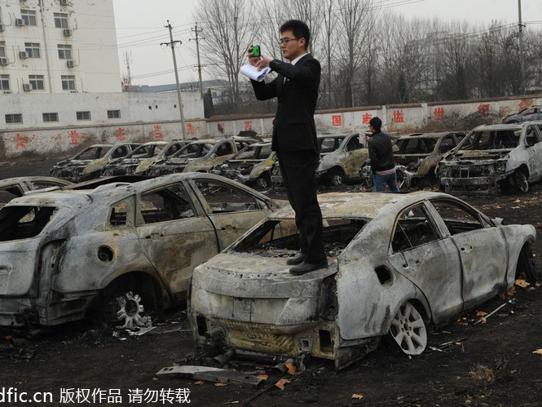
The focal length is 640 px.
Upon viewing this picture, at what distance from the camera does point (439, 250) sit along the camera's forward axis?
577 cm

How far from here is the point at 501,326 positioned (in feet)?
19.2

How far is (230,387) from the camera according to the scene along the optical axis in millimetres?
4938

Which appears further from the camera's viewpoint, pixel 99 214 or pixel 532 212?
pixel 532 212

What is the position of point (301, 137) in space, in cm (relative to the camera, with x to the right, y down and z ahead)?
(24, -52, 505)

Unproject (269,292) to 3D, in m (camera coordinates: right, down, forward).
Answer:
(-0.01, 0.70, 5.04)

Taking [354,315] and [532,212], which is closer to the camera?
[354,315]

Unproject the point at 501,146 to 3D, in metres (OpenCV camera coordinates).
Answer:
(5.54, -1.37, 15.53)

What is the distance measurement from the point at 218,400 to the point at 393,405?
1.27 m

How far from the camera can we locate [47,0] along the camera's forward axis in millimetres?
54454

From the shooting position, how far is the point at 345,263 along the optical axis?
5026mm

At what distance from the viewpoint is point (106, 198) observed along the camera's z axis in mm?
6884

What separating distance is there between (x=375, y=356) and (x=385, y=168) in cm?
636

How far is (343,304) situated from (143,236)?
279 centimetres

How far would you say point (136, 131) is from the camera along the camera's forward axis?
49.9 m

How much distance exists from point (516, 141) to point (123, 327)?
1179 cm

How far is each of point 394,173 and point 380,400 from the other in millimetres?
7219

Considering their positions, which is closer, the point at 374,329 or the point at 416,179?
the point at 374,329

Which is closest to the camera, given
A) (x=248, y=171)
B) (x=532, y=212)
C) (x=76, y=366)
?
(x=76, y=366)

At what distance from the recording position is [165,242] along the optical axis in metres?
6.99

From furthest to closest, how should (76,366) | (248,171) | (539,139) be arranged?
(248,171), (539,139), (76,366)

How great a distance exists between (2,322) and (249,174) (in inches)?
521

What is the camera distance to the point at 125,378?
17.5ft
